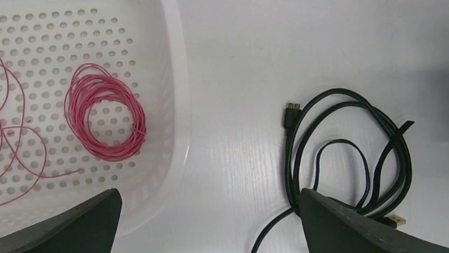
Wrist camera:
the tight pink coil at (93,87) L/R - left
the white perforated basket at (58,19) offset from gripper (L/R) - left by 14.4 cm
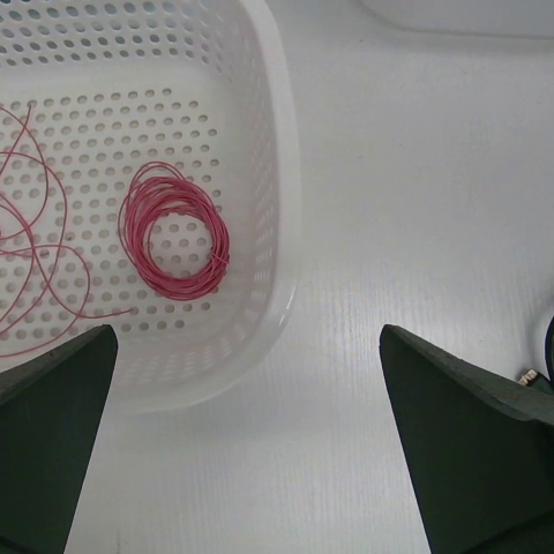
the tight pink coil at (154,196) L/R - left
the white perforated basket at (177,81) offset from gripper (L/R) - left by 5.0 cm
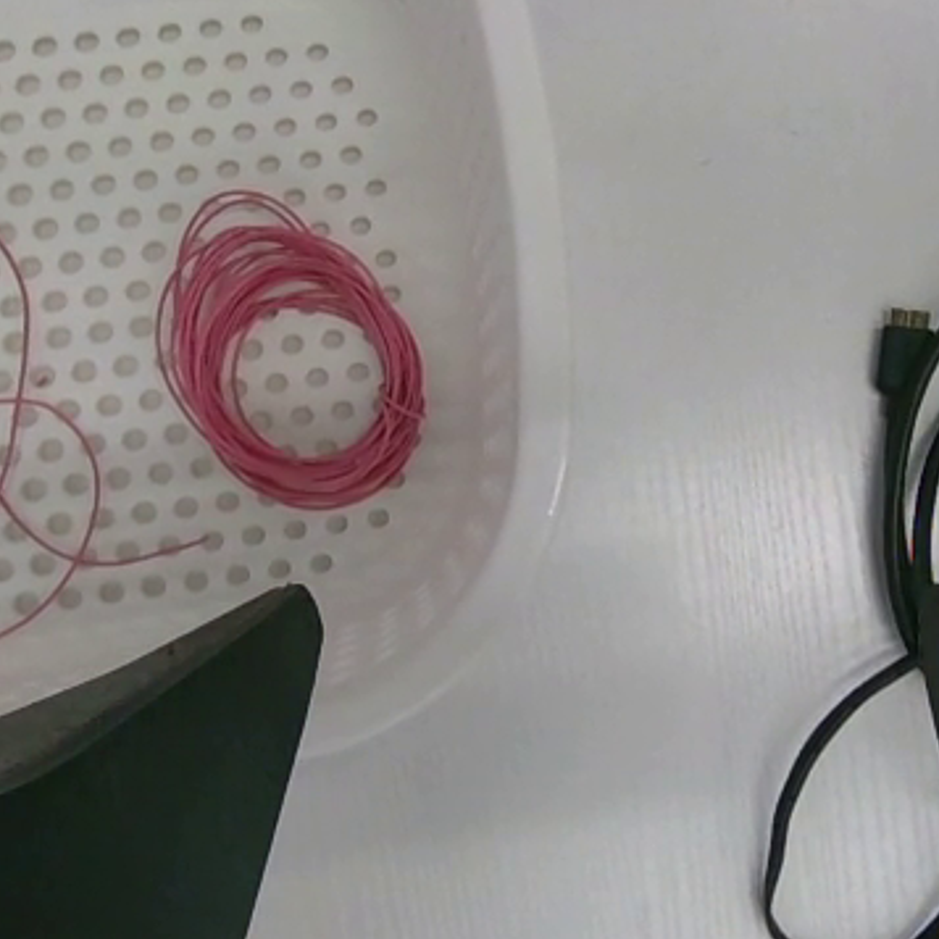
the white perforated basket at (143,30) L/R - left
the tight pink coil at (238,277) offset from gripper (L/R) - left by 10.9 cm
